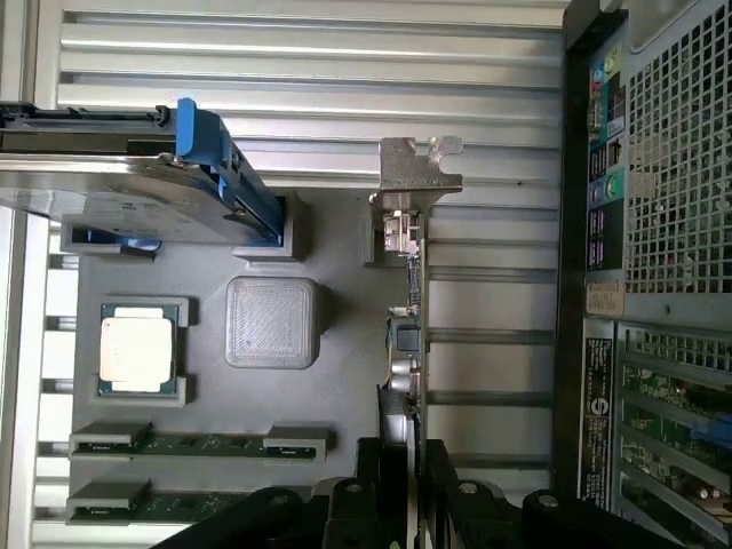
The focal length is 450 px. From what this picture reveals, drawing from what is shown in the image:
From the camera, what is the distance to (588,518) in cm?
9.3

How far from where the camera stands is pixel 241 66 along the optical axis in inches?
11.53

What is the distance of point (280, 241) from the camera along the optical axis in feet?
0.792

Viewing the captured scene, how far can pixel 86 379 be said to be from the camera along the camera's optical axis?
0.276m

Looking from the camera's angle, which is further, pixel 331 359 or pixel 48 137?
pixel 331 359

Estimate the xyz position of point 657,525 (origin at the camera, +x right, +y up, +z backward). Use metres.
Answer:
(0.147, -0.124, -0.224)

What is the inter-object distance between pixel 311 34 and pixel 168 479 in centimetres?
29.7

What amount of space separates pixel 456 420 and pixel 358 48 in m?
0.248

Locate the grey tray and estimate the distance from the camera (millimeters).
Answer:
(342, 389), 277 millimeters

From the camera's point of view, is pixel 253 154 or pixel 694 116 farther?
pixel 253 154

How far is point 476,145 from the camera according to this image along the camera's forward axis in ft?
0.950

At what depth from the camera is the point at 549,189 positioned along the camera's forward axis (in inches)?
11.34

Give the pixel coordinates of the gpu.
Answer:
(410, 333)

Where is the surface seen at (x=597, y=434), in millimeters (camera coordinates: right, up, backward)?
(137, -91, -263)

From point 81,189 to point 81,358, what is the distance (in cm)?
16.8

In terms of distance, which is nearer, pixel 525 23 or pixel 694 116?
pixel 694 116

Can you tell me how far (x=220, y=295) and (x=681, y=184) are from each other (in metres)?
0.247

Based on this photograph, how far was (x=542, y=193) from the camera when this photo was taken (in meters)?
0.288

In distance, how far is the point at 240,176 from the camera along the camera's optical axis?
162 millimetres
